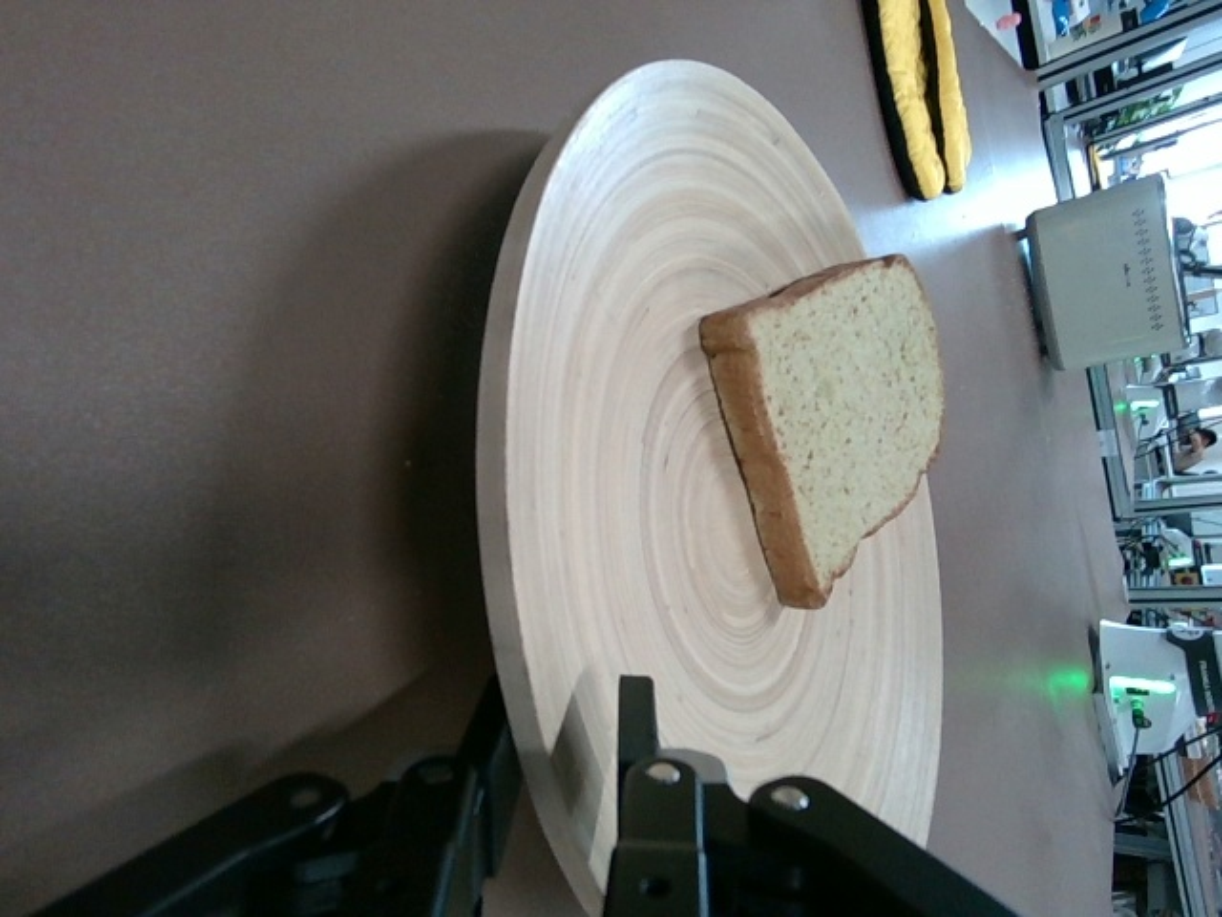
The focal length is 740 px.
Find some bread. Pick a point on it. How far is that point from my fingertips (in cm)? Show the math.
Where the fingertips would meet: at (570, 746), depth ≈ 16.4 cm
Bread: at (839, 409), depth ≈ 29.3 cm
Ahead = object depth − fingertip depth = 29.3 − 16.4 = 12.9 cm
Right of the fingertips ≈ 9.8 cm
Down from the fingertips ≈ -8.5 cm
Total distance = √(ahead² + right² + down²) = √(12.9² + 9.8² + (-8.5)²) = 18.3 cm
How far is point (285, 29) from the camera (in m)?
0.17
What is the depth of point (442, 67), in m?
0.20
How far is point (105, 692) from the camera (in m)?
0.12
